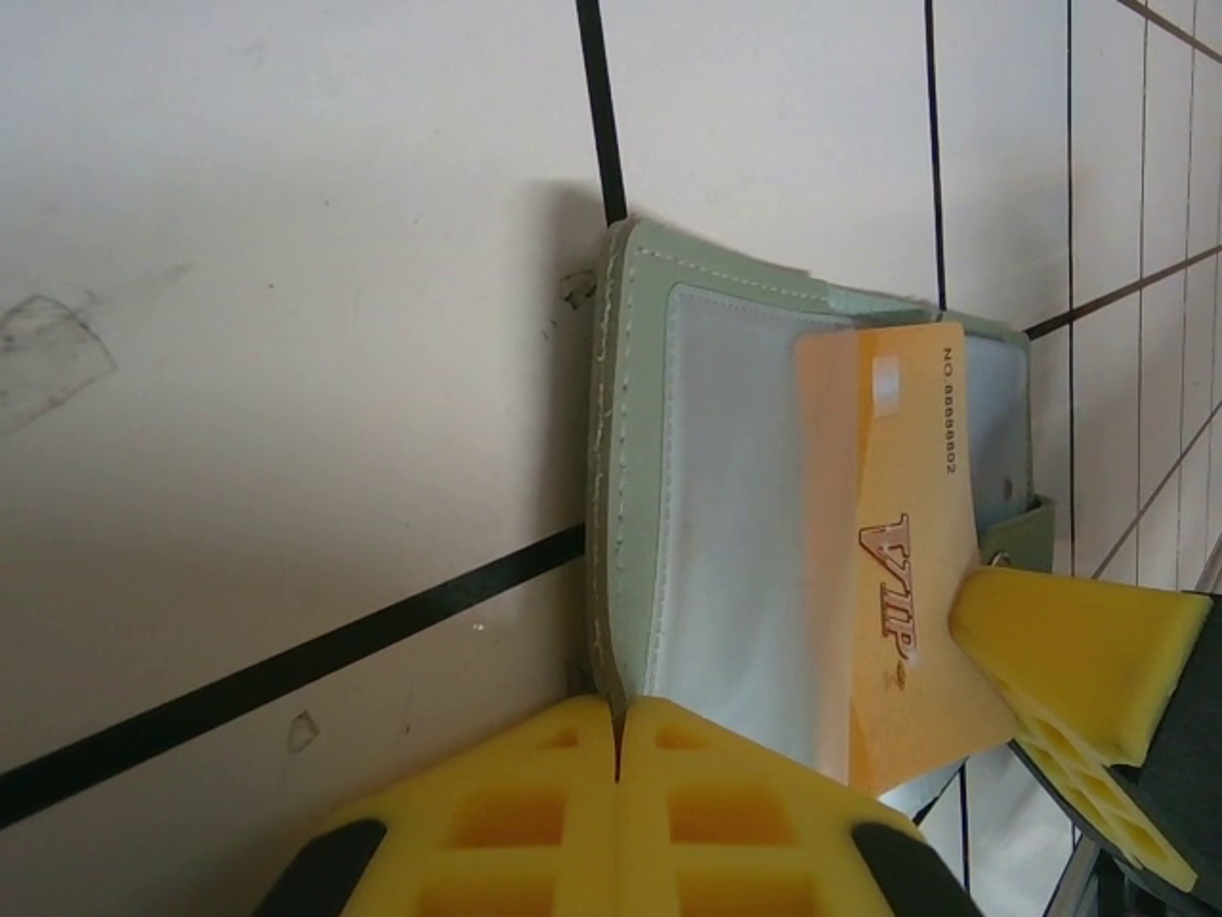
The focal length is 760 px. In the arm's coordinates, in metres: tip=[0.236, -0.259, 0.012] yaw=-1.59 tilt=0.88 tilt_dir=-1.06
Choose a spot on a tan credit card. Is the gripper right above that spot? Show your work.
Tan credit card: at (923, 707)
Going straight down, the gripper lands at: (590, 726)
Error right in the picture ≈ 0.077 m
Error up in the picture ≈ -0.016 m (measured in the arm's xy plane; from this camera angle, the point appears above the landing spot)
Picture right, in the arm's axes = (cos(yaw), sin(yaw)) = (cos(-1.59), sin(-1.59)) = (-0.019, -1.000)
Picture up, in the arm's axes = (-sin(yaw), cos(yaw)) = (1.000, -0.019)
Move = error right × picture right + error up × picture up = 0.077 × (-0.019, -1.000) + (-0.016) × (1.000, -0.019) = (-0.017, -0.077) m
New position = tip + move = (0.236, -0.259) + (-0.017, -0.077) = (0.219, -0.336) m
Distance to move = √((-0.017)² + (-0.077)²) = 0.079 m
Lined up (within 0.02 m)? 0.079 ≥ 0.02, so no
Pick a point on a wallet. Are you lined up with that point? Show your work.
Wallet: at (697, 574)
Going straight down, the gripper lands at: (590, 726)
Error right in the picture ≈ 0.012 m
Error up in the picture ≈ 0.019 m
Picture right, in the arm's axes = (cos(yaw), sin(yaw)) = (cos(-1.59), sin(-1.59)) = (-0.019, -1.000)
Picture up, in the arm's axes = (-sin(yaw), cos(yaw)) = (1.000, -0.019)
Move = error right × picture right + error up × picture up = 0.012 × (-0.019, -1.000) + 0.019 × (1.000, -0.019) = (0.019, -0.012) m
New position = tip + move = (0.236, -0.259) + (0.019, -0.012) = (0.255, -0.271) m
Distance to move = √(0.019² + (-0.012)²) = 0.022 m
Lined up (within 0.02 m)? 0.022 ≥ 0.02, so no
